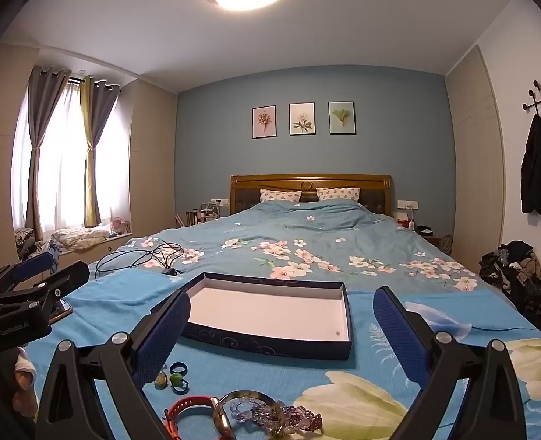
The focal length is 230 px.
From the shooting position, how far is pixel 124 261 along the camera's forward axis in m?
0.850

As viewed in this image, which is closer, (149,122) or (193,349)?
(193,349)

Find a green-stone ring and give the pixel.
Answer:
(176, 380)

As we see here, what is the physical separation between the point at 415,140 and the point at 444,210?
2.845 feet

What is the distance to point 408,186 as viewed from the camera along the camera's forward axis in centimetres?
211.8

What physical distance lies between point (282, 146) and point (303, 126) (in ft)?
1.110

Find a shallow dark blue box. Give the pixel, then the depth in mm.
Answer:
(268, 344), 252 mm

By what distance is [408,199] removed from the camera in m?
2.134

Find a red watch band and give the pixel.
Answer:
(191, 420)

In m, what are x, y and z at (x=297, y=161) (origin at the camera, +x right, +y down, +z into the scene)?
(0.297, -0.650, 2.449)

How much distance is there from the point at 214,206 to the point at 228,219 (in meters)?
1.072

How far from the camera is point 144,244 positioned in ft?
3.678

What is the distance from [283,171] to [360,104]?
1.181m

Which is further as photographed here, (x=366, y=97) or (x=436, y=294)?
(x=366, y=97)

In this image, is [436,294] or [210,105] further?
[210,105]

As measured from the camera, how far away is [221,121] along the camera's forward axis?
104.53 inches

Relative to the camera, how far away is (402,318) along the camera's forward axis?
70mm

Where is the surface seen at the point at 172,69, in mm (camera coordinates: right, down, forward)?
(-1189, -1799, 2066)

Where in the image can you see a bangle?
(242, 420)

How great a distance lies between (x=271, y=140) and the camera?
250.3 cm

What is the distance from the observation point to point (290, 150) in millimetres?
2455

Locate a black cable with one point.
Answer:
(143, 258)
